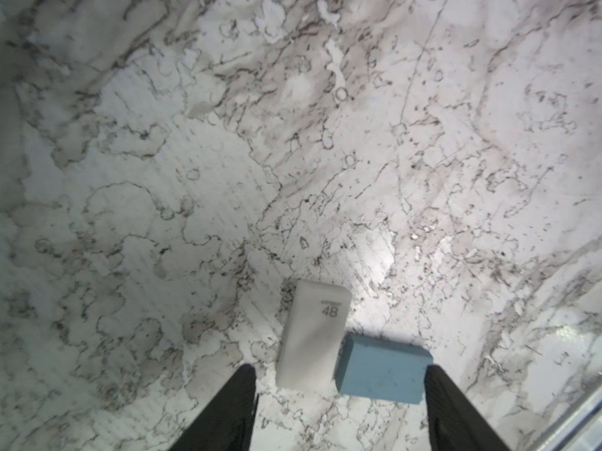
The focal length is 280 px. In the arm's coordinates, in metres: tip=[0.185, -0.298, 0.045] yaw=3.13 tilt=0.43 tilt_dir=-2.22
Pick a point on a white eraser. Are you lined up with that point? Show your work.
White eraser: pixel (313, 332)
Spot straight below the gripper: (319, 339)
Offset right in the image ≈ -0.003 m
Offset up in the image ≈ 0.003 m
Image right, in the arm's axes = (cos(yaw), sin(yaw)) = (cos(3.13), sin(3.13)) = (-1.000, 0.012)
Image up, in the arm's axes = (-sin(yaw), cos(yaw)) = (-0.012, -1.000)
Move = offset right * image right + offset up * image up = -0.003 * (-1.000, 0.012) + 0.003 * (-0.012, -1.000) = (0.003, -0.003) m
Goal = tip + move = (0.185, -0.298) + (0.003, -0.003) = (0.188, -0.301) m
Length of the move = sqrt(0.003^2 + (-0.003)^2) = 0.004 m
Lined up (within 0.02 m)? 0.004 < 0.02, so yes
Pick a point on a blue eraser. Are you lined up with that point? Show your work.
Blue eraser: pixel (382, 369)
Spot straight below the gripper: (319, 339)
Offset right in the image ≈ 0.029 m
Offset up in the image ≈ -0.019 m
Image right, in the arm's axes = (cos(yaw), sin(yaw)) = (cos(3.13), sin(3.13)) = (-1.000, 0.012)
Image up, in the arm's axes = (-sin(yaw), cos(yaw)) = (-0.012, -1.000)
Move = offset right * image right + offset up * image up = 0.029 * (-1.000, 0.012) + (-0.019) * (-0.012, -1.000) = (-0.029, 0.019) m
Goal = tip + move = (0.185, -0.298) + (-0.029, 0.019) = (0.156, -0.279) m
Length of the move = sqrt((-0.029)^2 + 0.019^2) = 0.035 m
Lined up (within 0.02 m)? 0.035 >= 0.02, so no
